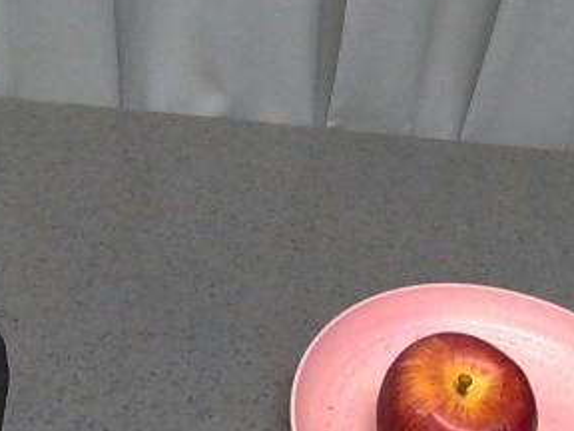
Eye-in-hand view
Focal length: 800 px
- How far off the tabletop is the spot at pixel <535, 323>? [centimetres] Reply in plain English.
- Its height is 2.1 centimetres.
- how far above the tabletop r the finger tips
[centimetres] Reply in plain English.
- The tips are 28.4 centimetres up.
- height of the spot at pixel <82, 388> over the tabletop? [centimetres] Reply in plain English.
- Its height is 0.0 centimetres.
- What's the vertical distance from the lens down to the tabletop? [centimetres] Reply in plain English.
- It's 35.5 centimetres up.
